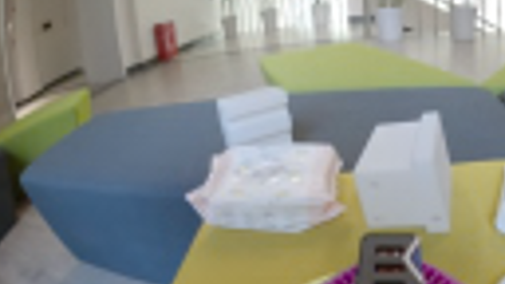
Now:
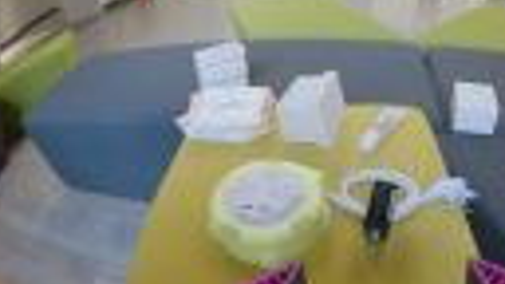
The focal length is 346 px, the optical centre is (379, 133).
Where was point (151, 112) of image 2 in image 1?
[164, 180]
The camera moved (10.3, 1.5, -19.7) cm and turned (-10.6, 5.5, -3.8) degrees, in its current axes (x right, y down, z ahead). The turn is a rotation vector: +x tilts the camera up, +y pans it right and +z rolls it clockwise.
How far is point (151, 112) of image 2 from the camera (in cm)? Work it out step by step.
Match in image 1: (164, 180)
Lens distortion: too large to triangulate
Depth ≈ 67.4 cm
